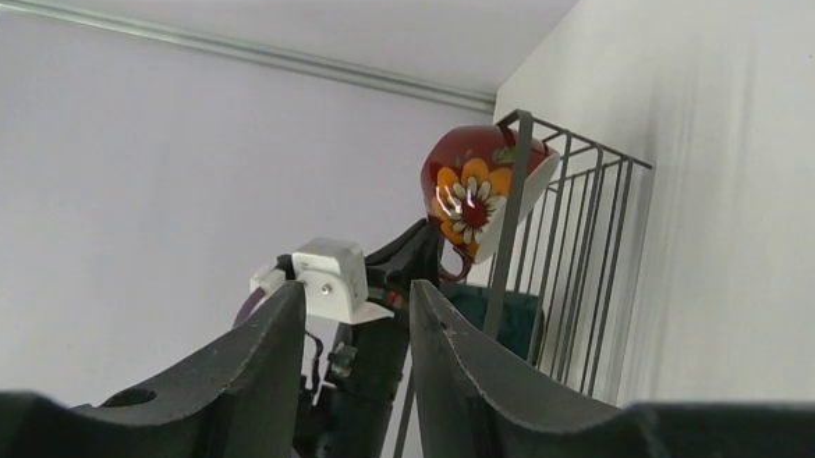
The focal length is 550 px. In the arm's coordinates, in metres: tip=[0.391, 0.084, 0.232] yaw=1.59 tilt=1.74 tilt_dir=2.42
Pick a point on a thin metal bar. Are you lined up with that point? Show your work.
Thin metal bar: at (527, 123)
Spot straight below the gripper: right of the image
Error right in the image ≈ 0.086 m (as if seen from straight overhead; perspective puts the point's pixel left of the landing spot)
Error up in the image ≈ 0.250 m
Image right, in the arm's axes = (cos(yaw), sin(yaw)) = (cos(1.59), sin(1.59)) = (-0.019, 1.000)
Image up, in the arm's axes = (-sin(yaw), cos(yaw)) = (-1.000, -0.019)
Move = error right × image right + error up × image up = 0.086 × (-0.019, 1.000) + 0.250 × (-1.000, -0.019) = (-0.252, 0.081) m
Target = tip + move = (0.391, 0.084) + (-0.252, 0.081) = (0.139, 0.165) m
Length of the move = √((-0.252)² + 0.081²) = 0.265 m
Lined up (within 0.02 m)? 0.265 ≥ 0.02, so no
